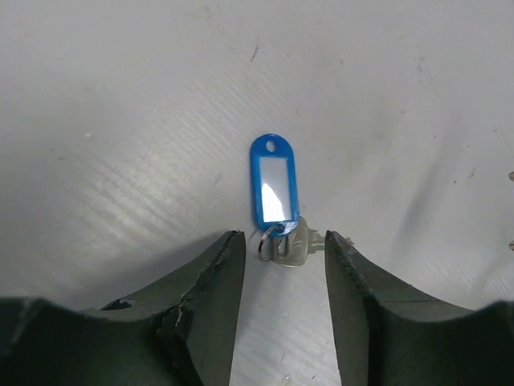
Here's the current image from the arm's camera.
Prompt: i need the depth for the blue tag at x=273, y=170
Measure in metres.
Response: 0.165 metres.

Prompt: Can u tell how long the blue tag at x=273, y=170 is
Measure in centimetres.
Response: 4.9 centimetres.

